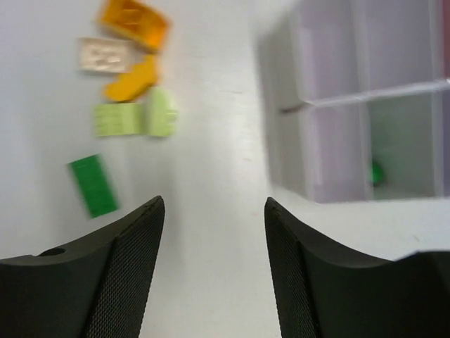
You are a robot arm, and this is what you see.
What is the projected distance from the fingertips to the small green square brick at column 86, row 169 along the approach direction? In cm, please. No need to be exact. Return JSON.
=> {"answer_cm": 10}
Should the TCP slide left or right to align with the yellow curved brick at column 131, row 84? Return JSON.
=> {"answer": "left"}
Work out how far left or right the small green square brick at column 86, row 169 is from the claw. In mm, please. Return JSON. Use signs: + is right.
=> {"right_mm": -140}
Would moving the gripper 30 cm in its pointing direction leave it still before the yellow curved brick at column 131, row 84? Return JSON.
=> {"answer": false}
